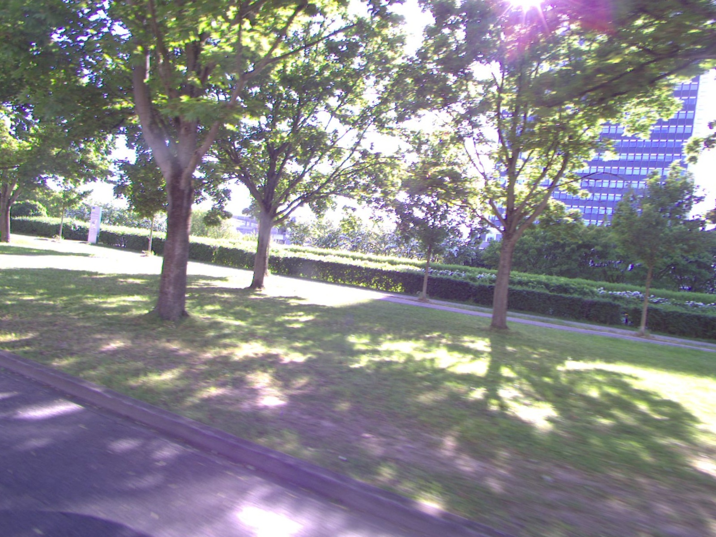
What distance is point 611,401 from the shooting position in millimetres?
6563

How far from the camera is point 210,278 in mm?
22444

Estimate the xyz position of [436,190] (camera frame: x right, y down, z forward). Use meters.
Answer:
(2.04, -1.94, 11.54)

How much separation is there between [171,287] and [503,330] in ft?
34.0

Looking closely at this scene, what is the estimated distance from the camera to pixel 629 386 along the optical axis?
8.04 m

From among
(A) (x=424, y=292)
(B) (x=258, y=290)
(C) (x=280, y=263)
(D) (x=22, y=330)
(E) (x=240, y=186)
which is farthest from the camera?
(C) (x=280, y=263)

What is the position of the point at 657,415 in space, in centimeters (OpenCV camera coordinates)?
(424, 200, 618)

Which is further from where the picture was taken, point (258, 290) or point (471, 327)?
point (258, 290)

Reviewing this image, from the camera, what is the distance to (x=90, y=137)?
35.8ft

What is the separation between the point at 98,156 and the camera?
2807cm

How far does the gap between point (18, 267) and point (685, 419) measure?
19.3 m

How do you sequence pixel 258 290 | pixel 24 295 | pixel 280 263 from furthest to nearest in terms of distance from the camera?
pixel 280 263
pixel 258 290
pixel 24 295

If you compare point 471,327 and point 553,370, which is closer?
point 553,370

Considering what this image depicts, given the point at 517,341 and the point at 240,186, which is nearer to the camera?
the point at 517,341

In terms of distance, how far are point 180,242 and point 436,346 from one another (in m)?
5.82

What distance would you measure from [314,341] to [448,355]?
278cm

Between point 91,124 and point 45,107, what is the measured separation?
9.77 ft

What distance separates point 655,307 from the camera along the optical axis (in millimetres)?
22815

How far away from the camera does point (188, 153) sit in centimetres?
820

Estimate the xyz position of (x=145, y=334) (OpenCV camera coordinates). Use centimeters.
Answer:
(-343, 102, 713)

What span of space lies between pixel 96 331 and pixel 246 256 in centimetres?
2606

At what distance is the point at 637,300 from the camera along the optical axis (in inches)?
1078

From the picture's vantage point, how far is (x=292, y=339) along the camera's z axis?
8.49 m
